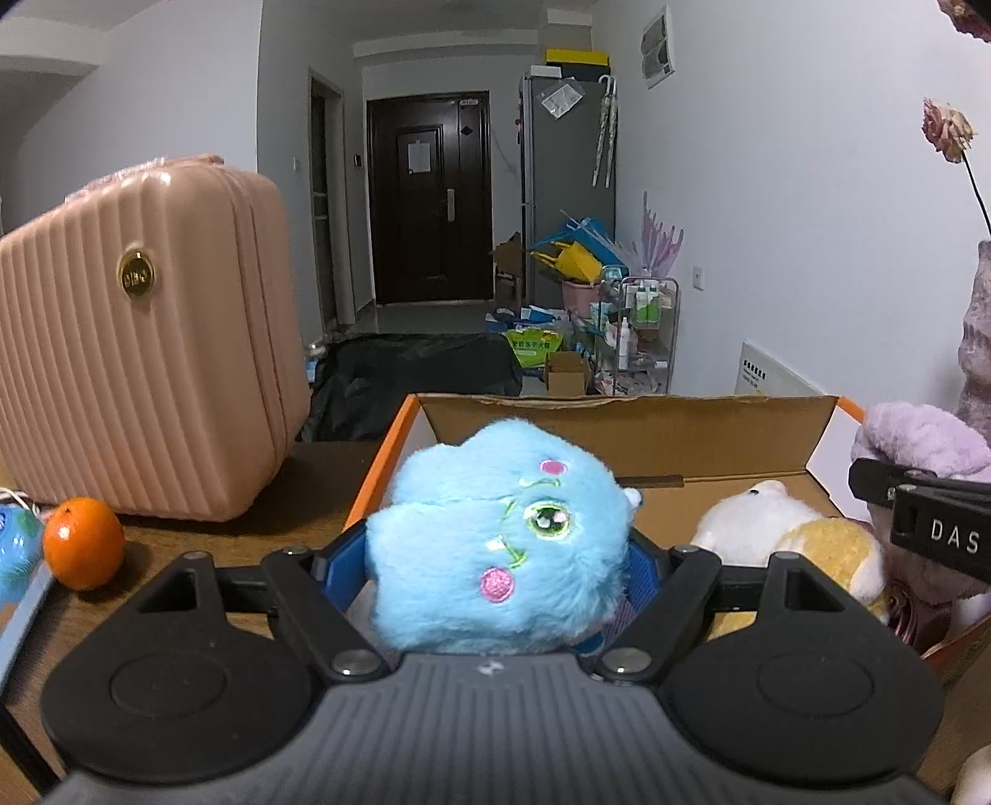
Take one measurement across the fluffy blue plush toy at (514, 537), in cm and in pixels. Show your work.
Physical span ~ 7.2 cm
Opposite edges: (367, 537), (627, 537)
Apparent span = 627 - 367 = 260 px
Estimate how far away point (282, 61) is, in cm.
197.4
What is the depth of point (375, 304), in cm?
458.1
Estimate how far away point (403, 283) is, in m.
4.497
